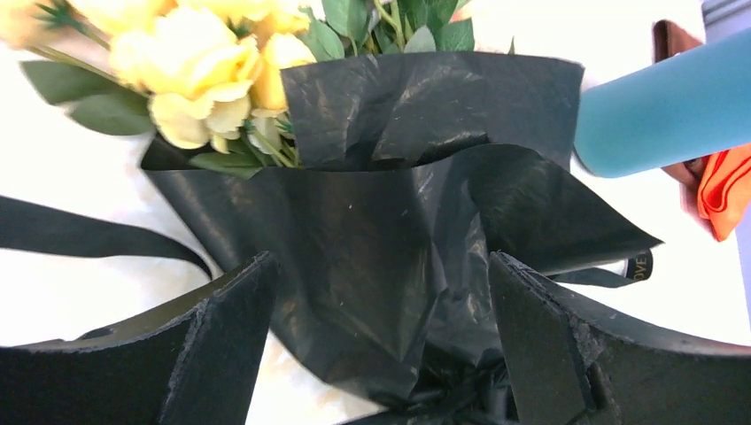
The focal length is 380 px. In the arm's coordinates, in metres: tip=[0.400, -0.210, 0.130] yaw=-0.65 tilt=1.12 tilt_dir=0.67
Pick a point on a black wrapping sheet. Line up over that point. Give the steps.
Black wrapping sheet: at (434, 132)
Spot straight below the gripper: (344, 266)
Error right in the image ≈ 0.040 m
Error up in the image ≈ 0.068 m
Image right, in the arm's axes = (cos(yaw), sin(yaw)) = (cos(-0.65), sin(-0.65)) = (0.796, -0.605)
Image up, in the arm's axes = (-sin(yaw), cos(yaw)) = (0.605, 0.796)
Move = error right · image right + error up · image up = 0.040 · (0.796, -0.605) + 0.068 · (0.605, 0.796) = (0.073, 0.030) m
Goal = tip + move = (0.400, -0.210) + (0.073, 0.030) = (0.473, -0.180) m
Distance to move = √(0.073² + 0.030²) = 0.079 m
Lined up to begin with (within 0.02 m)? 0.079 ≥ 0.02, so no
